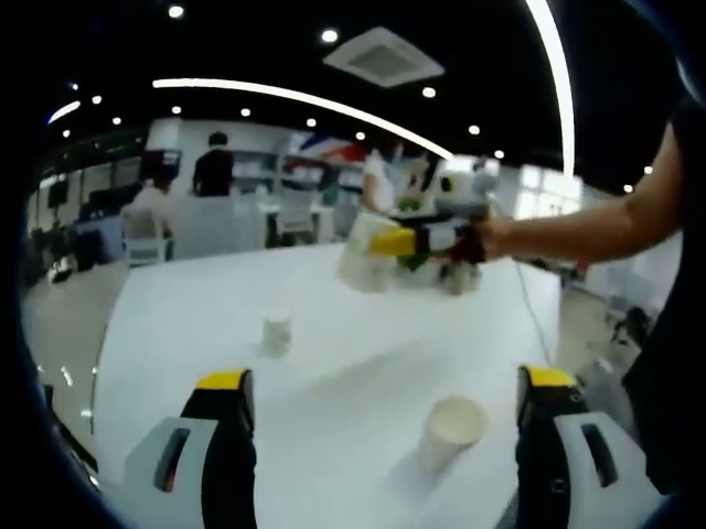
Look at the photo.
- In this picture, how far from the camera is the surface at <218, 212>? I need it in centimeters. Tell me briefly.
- Maybe 87.4 cm.
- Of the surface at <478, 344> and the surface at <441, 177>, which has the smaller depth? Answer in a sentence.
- That's the surface at <441, 177>.
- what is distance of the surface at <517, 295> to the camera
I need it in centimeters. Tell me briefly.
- Close to 93.6 cm.
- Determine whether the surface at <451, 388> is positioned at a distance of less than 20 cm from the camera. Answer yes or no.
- No.
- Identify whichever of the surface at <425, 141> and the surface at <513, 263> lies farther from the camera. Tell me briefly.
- The surface at <425, 141>, by depth.
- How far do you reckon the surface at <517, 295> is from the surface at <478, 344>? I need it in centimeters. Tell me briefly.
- Estimated: 55.5 cm.
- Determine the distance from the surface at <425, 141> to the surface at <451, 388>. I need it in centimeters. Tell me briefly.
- About 579.6 cm, straight-line.
